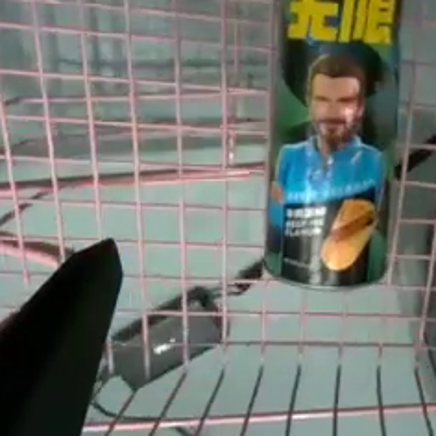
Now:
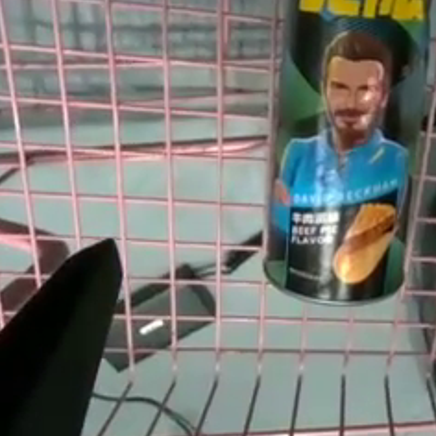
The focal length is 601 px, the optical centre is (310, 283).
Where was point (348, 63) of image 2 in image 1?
[328, 80]
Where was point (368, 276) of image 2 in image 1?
[352, 263]
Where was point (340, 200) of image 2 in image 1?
[326, 196]
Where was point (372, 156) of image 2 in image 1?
[352, 158]
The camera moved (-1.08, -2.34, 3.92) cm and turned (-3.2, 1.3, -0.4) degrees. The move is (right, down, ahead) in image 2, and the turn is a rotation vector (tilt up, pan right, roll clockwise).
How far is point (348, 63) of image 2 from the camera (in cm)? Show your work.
Match in image 1: (328, 80)
Lens distortion: small
Without the rotation = (328, 80) rotated by (3.2, -1.3, 0.4) degrees = (316, 42)
Parallax in x = 316 - 348 = -32 px
Pixels from centre = 316 - 310 = 6 px
Depth = (focal length × move right - pixels from centre × move ahead) / parallax = (601 × (-1.08) - 6 × 3.92) / (-32) = (-649.08 - 23.52) / (-32) = -672.6 / (-32) = 21.0 cm
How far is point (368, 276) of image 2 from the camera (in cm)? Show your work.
Match in image 1: (352, 263)
Lens distortion: small
Without the rotation = (352, 263) rotated by (3.2, -1.3, 0.4) degrees = (339, 230)
Parallax in y = 230 - 276 = -46 px
Pixels from centre = 230 - 283 = -53 px
Depth = (focal length × move down - pixels from centre × move ahead) / parallax = (601 × (-2.34) - (-53) × 3.92) / (-46) = (-1406.34 - (-207.76)) / (-46) = -1198.58 / (-46) = 26.1 cm
